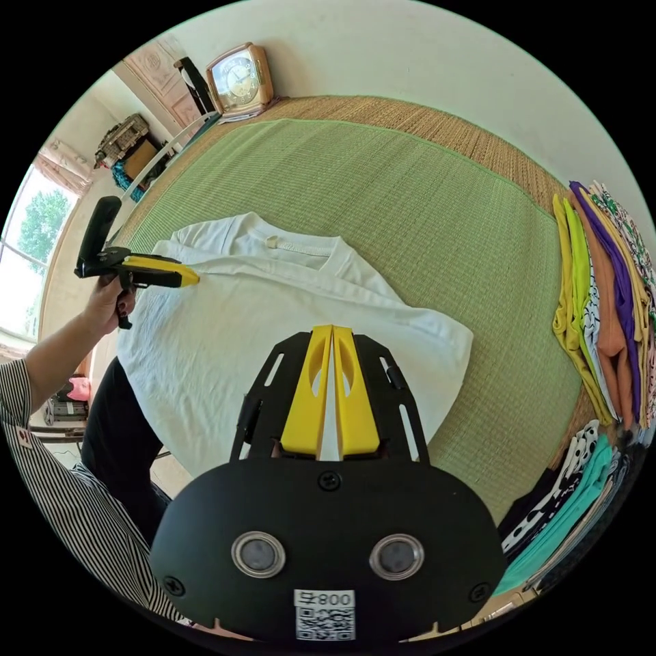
Q1. Checking: how far is the point at (212, 199) from my camera right now?
A1. approximately 0.404 meters

Q2. Need depth of the point at (180, 199) from the camera.
A2. approximately 0.458 meters

Q3. In this picture, how far from the camera is the point at (293, 313)?
A3. approximately 0.278 meters

Q4. What depth does the camera see the point at (235, 253) at?
A4. approximately 0.328 meters

Q5. How far back from the lens is the point at (272, 165)?
A5. approximately 0.375 meters

